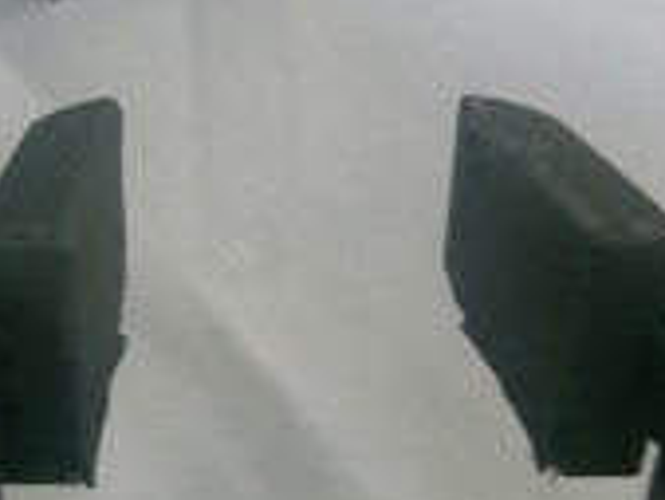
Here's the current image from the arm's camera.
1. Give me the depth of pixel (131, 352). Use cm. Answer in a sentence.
The camera is separated from pixel (131, 352) by 16.9 centimetres.
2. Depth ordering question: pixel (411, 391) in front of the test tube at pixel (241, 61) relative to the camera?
Yes
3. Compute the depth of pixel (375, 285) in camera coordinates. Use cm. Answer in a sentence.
The camera sees pixel (375, 285) at a depth of 17.8 centimetres.
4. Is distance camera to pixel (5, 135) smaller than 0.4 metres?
Yes
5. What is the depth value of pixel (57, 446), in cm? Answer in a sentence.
In this image, the depth of pixel (57, 446) is roughly 7.8 centimetres.
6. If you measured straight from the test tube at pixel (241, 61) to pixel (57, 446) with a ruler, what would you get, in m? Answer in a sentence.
Pixel (57, 446) lies at a distance from the test tube at pixel (241, 61) of about 0.145 metres.
